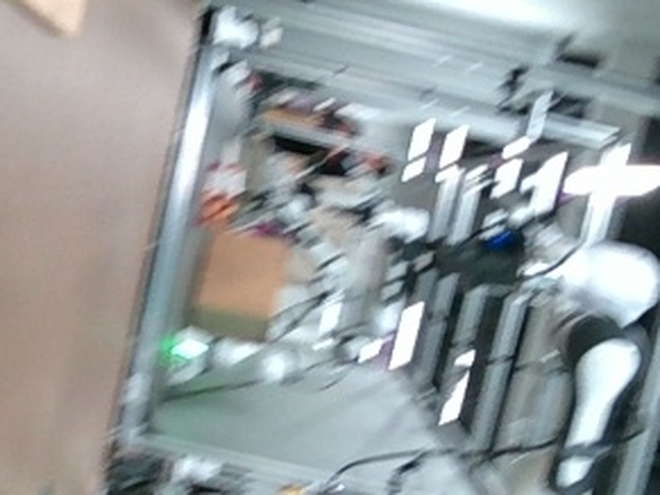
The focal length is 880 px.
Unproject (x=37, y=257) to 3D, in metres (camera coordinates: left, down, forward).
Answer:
(0.338, 0.012, 0.992)

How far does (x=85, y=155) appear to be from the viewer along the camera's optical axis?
1.13 m

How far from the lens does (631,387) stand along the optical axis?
121.1 centimetres

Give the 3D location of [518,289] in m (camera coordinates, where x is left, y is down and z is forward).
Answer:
(-0.249, 0.057, 1.198)

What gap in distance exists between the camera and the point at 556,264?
118.8cm

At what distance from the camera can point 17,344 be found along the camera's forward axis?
0.99 meters

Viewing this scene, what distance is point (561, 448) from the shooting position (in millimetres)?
1183

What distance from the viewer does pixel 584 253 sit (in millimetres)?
1199

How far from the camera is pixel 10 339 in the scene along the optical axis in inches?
37.42

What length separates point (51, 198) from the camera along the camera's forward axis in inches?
39.26

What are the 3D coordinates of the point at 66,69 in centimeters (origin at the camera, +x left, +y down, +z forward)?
(28.8, -19.4, 95.1)

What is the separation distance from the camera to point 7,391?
0.99 metres
